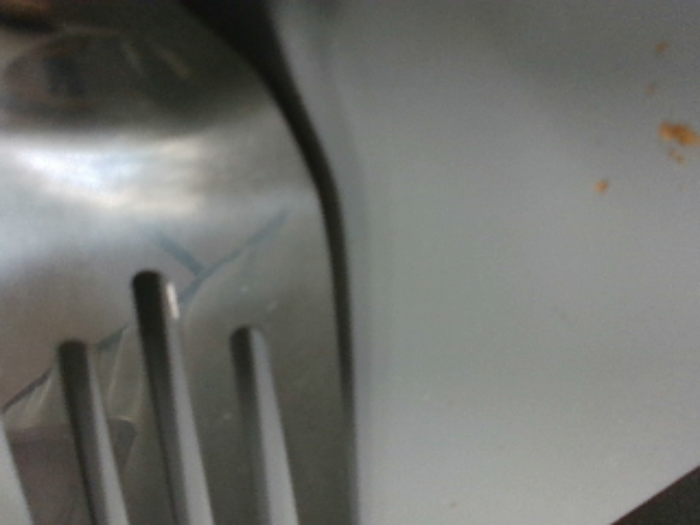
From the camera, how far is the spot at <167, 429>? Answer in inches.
3.4 in
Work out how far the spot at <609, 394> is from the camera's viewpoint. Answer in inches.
3.5 in
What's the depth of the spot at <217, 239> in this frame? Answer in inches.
3.0 in
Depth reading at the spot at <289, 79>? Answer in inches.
3.0 in
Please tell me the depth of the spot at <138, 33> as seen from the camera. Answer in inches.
2.7 in
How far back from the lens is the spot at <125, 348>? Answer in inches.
3.2 in
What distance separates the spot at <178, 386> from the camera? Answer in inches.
3.3 in
